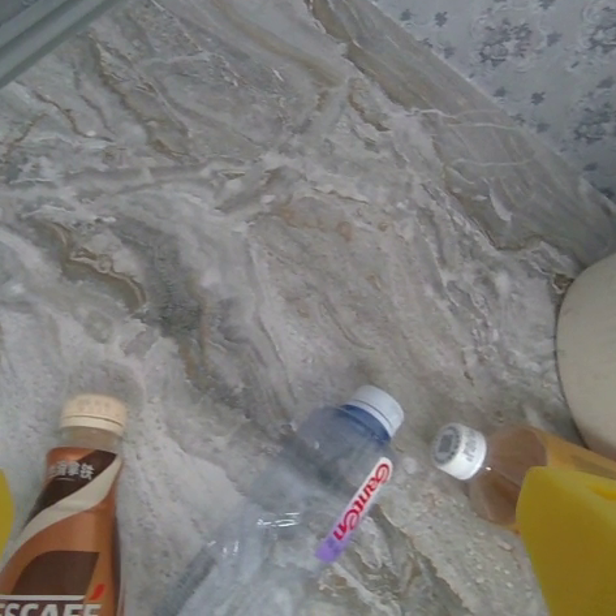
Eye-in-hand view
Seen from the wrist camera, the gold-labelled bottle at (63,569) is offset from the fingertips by 8.3 cm left.
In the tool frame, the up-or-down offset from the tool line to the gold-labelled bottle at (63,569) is 12.0 cm down.
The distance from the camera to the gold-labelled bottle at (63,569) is 21.2 cm.
